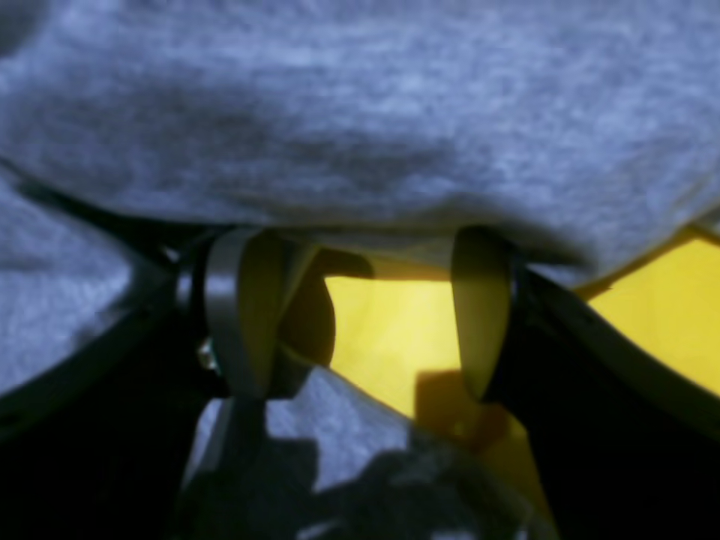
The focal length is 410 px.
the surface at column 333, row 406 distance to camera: 11 cm.
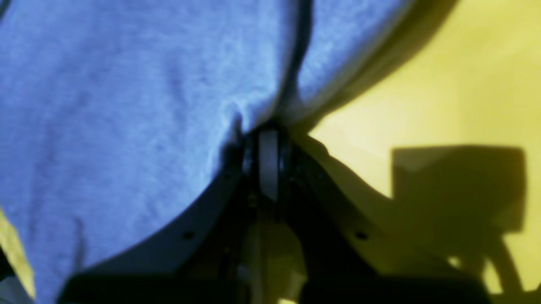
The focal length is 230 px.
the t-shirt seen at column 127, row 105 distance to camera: 15 cm.
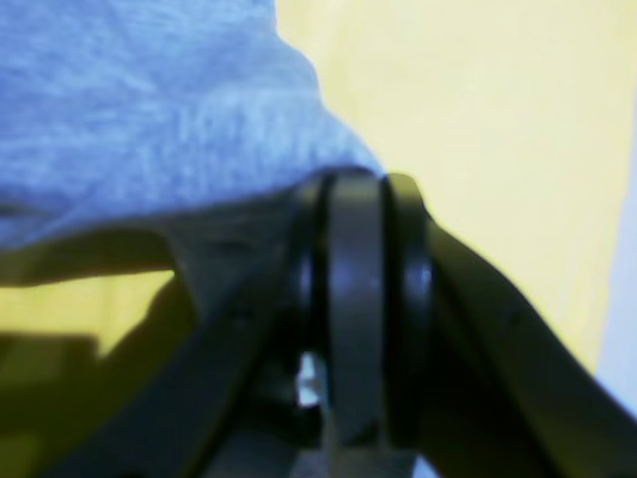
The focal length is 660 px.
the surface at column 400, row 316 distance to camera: 9 cm.
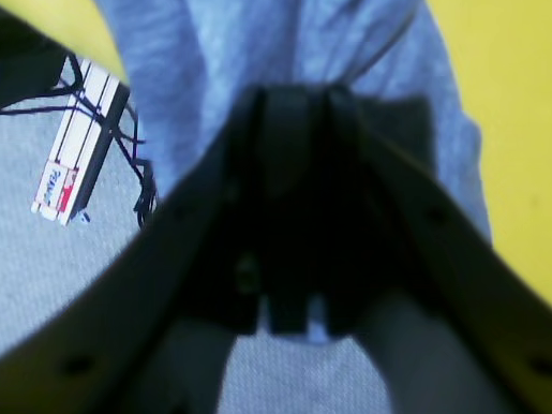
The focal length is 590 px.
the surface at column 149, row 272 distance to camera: 7 cm.
